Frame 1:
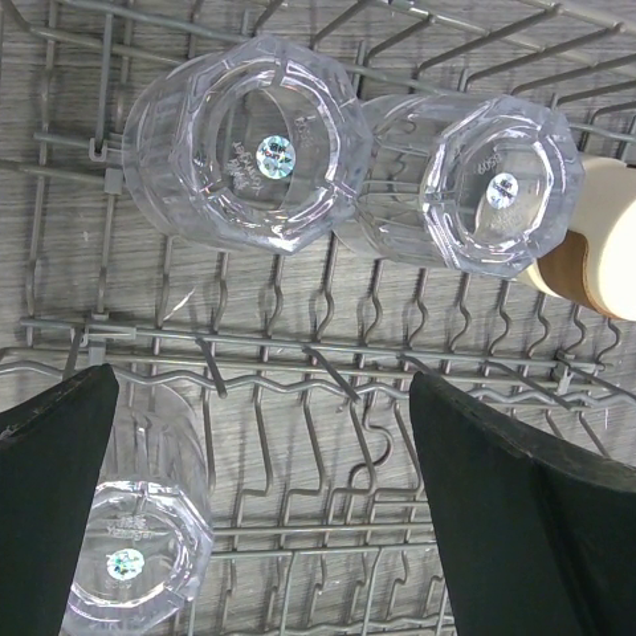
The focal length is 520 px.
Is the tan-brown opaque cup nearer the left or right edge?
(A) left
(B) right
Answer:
B
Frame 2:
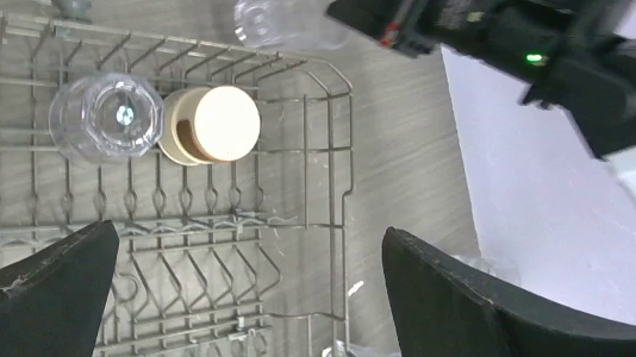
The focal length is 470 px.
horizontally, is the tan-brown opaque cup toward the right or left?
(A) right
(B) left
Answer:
B
